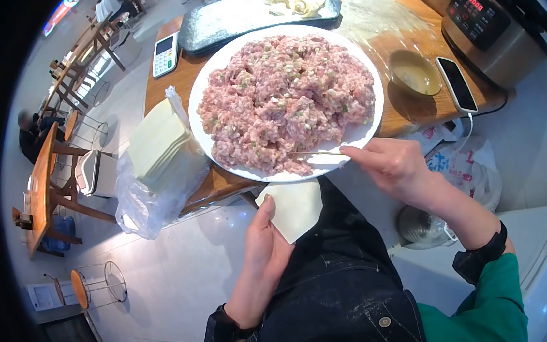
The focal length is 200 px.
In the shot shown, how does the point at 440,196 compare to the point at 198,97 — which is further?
the point at 198,97

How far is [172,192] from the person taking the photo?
29.8 cm

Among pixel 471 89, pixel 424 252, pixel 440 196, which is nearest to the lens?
pixel 440 196

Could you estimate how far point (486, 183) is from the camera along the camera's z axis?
546 millimetres

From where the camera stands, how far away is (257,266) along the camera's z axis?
237 millimetres

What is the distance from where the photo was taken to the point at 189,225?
1.09 metres

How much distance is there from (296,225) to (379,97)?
26.2cm

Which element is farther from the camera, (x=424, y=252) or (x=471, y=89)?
(x=424, y=252)

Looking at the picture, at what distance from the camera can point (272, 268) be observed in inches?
9.52

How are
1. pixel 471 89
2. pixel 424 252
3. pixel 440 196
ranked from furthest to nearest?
pixel 424 252
pixel 471 89
pixel 440 196

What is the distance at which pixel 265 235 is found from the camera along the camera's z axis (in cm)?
24.8

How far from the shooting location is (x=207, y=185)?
1.093ft

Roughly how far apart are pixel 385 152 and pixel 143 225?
441mm

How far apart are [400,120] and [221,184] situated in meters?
0.34

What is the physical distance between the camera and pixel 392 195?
21.5 cm

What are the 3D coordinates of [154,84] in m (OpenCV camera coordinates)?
(-0.325, -0.230, 0.429)

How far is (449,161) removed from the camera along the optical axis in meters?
0.66

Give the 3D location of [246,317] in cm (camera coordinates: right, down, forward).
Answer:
(-4.9, 20.9, 23.3)

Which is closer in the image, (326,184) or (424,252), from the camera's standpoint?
(326,184)

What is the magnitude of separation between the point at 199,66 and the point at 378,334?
1.961 feet

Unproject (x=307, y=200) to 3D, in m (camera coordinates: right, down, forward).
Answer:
(0.048, 0.041, 0.278)

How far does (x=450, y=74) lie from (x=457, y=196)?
0.37 m

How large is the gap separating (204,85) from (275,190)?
9.96 inches
